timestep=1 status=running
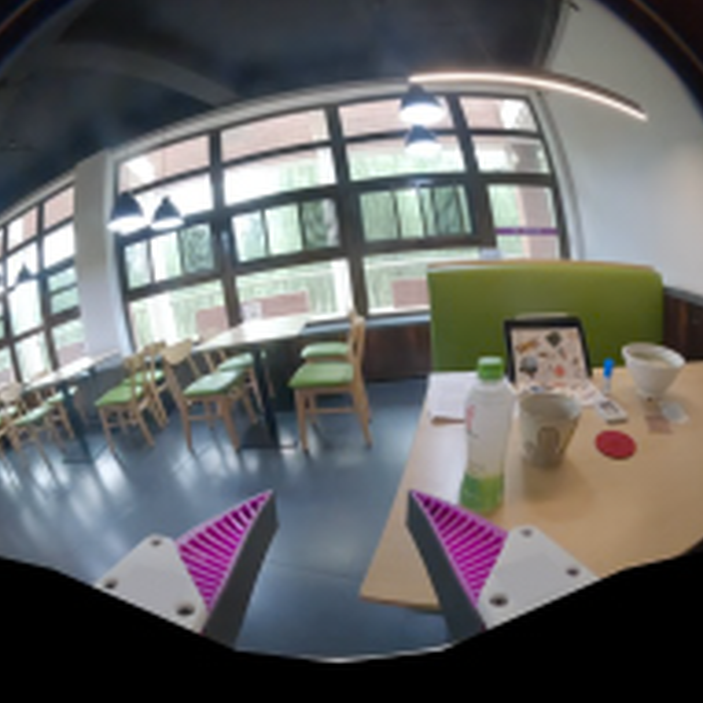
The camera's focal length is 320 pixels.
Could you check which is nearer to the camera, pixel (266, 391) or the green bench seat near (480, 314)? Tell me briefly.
I'd say the green bench seat near (480, 314).
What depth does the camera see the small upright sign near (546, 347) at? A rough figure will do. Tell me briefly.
0.7 m or so.
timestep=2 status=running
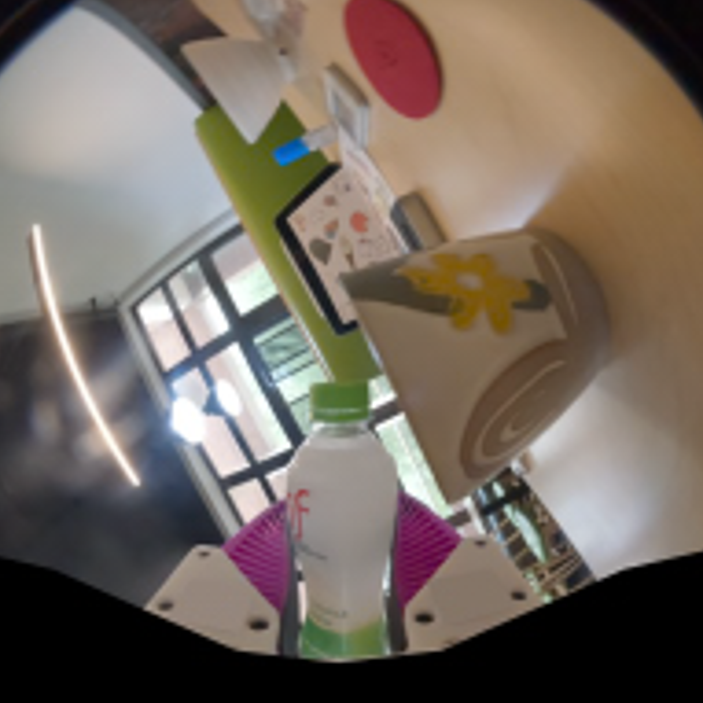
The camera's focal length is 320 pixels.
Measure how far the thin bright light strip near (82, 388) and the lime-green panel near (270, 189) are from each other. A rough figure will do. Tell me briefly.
About 1.0 m apart.
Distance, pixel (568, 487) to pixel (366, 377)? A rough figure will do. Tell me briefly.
~0.9 m
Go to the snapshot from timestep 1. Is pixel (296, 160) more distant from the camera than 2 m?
yes
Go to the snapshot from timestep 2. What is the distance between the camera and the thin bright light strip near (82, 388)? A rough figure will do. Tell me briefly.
Roughly 0.9 m from the viewpoint.
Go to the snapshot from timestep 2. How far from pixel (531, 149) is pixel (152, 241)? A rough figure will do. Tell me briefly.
I get 3.1 m.
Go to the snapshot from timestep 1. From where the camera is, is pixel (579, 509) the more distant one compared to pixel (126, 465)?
no
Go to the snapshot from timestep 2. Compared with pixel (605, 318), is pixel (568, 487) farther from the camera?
yes
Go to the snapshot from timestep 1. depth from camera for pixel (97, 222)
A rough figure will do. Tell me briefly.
I'd say 2.3 m.
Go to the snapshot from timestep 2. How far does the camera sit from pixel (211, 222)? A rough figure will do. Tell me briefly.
Roughly 2.8 m.
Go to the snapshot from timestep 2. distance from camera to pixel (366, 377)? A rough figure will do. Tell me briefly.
1.1 m, roughly.
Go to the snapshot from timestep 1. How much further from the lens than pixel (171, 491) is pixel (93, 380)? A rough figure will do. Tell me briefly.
1.1 m more distance.
